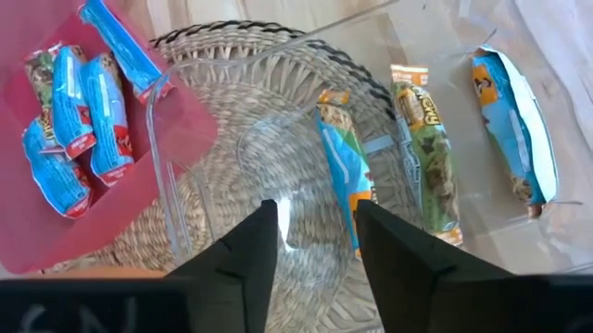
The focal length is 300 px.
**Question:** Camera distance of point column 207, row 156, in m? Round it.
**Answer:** ~0.27 metres

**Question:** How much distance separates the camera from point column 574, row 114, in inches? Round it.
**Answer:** ~9 inches

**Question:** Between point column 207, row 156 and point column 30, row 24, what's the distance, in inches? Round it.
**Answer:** ~10 inches

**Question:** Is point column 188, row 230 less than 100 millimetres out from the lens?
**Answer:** no

